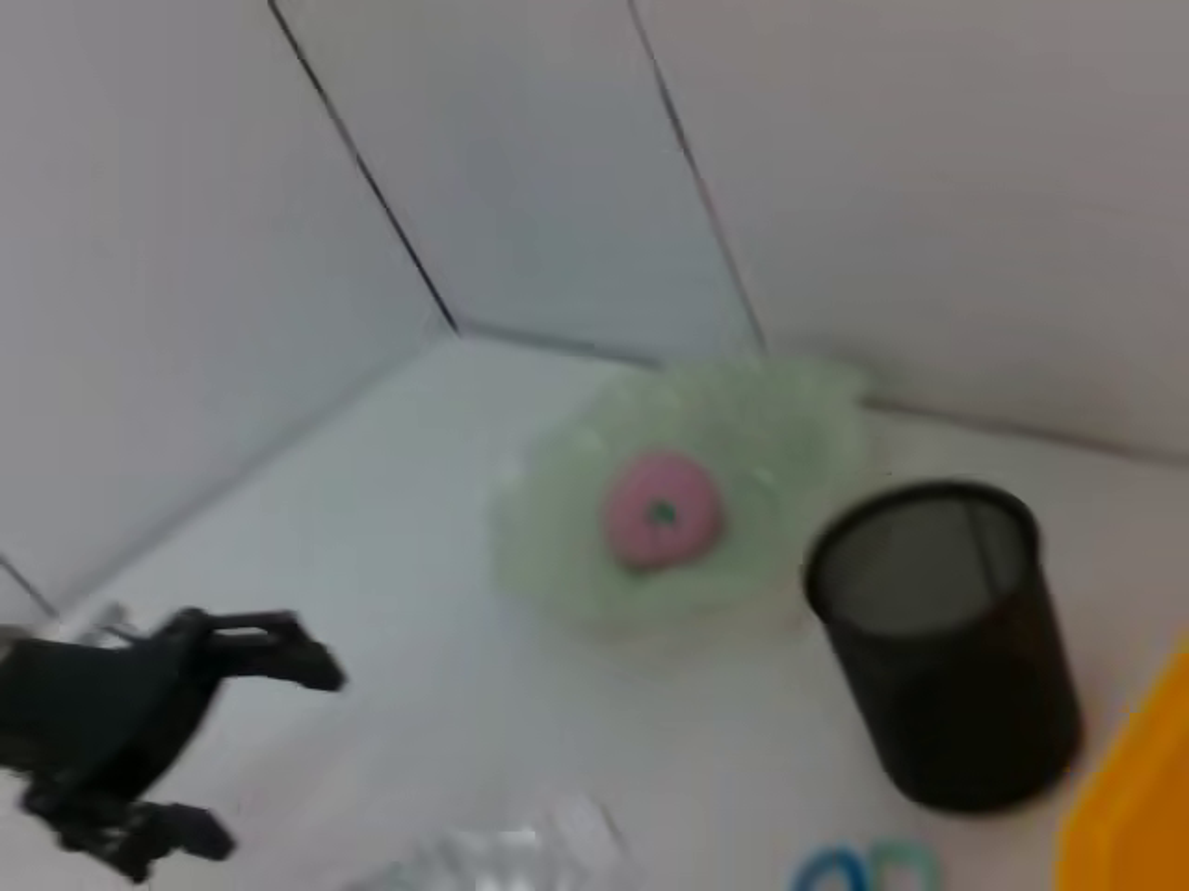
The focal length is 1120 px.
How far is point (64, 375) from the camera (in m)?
0.804
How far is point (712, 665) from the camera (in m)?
0.556
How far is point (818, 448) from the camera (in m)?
0.627
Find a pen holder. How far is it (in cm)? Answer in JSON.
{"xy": [948, 643], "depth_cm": 37.3}
